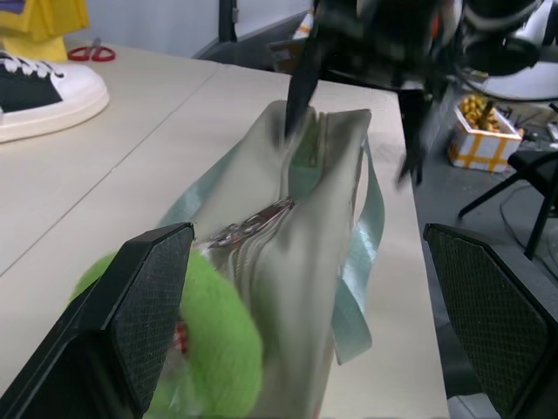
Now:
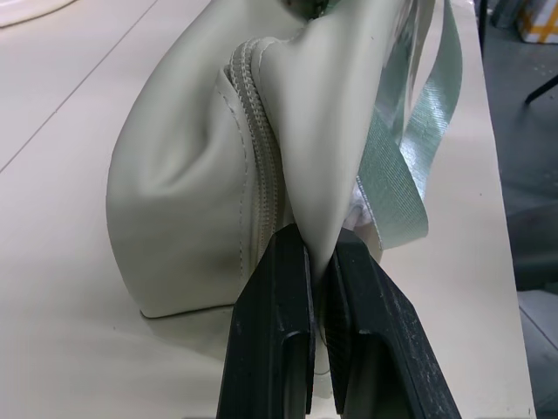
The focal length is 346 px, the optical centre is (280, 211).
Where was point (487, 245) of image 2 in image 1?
[420, 354]
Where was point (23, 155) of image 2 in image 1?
[23, 255]
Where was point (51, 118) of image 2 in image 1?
[52, 221]
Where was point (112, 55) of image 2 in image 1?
[113, 169]
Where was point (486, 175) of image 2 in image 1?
[418, 294]
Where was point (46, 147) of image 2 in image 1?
[46, 249]
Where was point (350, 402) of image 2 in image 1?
on the gripper
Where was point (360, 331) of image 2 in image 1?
on the gripper
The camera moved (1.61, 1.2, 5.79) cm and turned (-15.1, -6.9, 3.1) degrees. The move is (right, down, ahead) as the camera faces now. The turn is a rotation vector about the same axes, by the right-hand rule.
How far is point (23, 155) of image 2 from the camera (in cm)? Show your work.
Same point in image 1: (23, 255)
Lens distortion: small
Without the rotation = (23, 255) rotated by (15.1, 6.9, -3.1) degrees = (83, 175)
Parallax in x = 83 - 23 = 60 px
Pixels from centre = 83 - 280 = -197 px
Depth = (focal length · move right - pixels from centre · move ahead) / parallax = (346 · 1.61 - (-197) · 5.79) / 60 = (557.06 - (-1140.63)) / 60 = 1697.69 / 60 = 28.3 cm
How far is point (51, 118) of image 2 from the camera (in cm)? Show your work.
Same point in image 1: (52, 221)
Lens distortion: small
Without the rotation = (52, 221) rotated by (15.1, 6.9, -3.1) degrees = (102, 142)
Parallax in x = 102 - 51 = 51 px
Pixels from centre = 102 - 280 = -178 px
Depth = (focal length · move right - pixels from centre · move ahead) / parallax = (346 · 1.61 - (-178) · 5.79) / 51 = (557.06 - (-1030.62)) / 51 = 1587.68 / 51 = 31.1 cm
